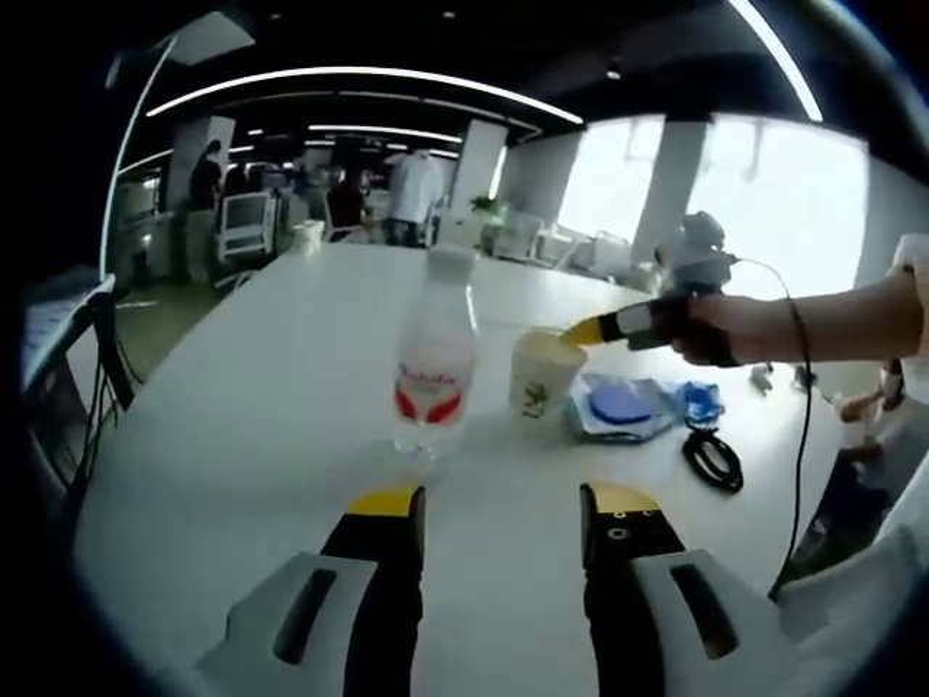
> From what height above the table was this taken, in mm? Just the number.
208
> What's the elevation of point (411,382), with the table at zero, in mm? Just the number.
95
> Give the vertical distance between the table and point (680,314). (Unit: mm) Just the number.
168
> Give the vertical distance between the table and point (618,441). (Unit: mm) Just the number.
0
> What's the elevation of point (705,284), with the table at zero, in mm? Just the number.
200
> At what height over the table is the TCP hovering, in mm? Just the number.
106
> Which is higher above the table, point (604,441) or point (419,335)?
point (419,335)
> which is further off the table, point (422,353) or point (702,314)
point (702,314)
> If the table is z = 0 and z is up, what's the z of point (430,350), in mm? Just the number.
119
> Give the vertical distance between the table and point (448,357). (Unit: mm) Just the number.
116
